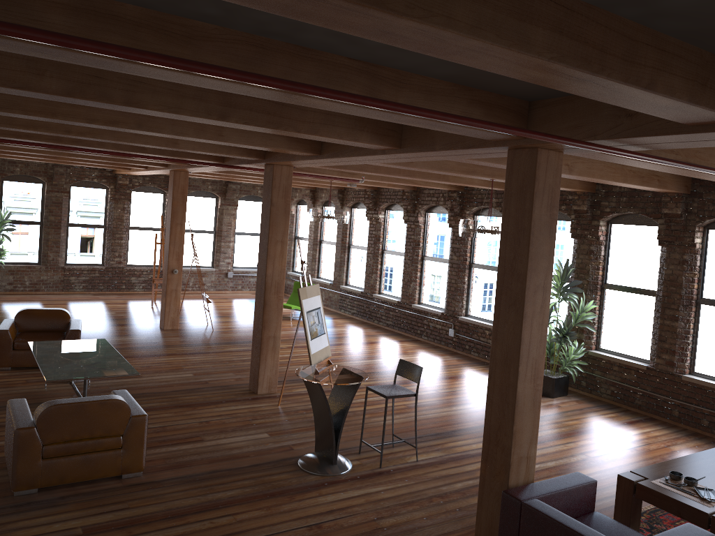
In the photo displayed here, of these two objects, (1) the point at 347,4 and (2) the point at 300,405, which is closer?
(1) the point at 347,4

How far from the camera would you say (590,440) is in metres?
7.46

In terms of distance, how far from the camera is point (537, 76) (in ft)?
8.42

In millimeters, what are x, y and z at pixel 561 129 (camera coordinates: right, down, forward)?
(1367, -736, 4140)

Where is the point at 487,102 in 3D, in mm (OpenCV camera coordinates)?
(871, -923, 4159)

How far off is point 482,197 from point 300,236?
760 centimetres

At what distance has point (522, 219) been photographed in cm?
455

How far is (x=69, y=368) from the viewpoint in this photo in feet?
22.4

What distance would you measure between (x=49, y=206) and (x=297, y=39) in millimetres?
13839

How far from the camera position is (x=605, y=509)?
18.4ft

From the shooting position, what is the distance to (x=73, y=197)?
15493mm

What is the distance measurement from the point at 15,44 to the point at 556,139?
2.85 m

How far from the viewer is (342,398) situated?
20.2 ft

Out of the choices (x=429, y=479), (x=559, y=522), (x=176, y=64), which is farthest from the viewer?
(x=429, y=479)

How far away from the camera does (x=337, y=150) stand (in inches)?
258

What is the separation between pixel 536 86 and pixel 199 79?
6.85 ft

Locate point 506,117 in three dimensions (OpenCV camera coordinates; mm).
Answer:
(1029, -842, 4271)

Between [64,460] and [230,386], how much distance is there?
3409 mm

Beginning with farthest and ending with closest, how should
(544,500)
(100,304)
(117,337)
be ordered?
(100,304)
(117,337)
(544,500)

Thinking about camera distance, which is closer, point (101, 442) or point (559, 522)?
point (559, 522)

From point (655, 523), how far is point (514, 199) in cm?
320

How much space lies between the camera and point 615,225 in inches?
373

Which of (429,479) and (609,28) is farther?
(429,479)
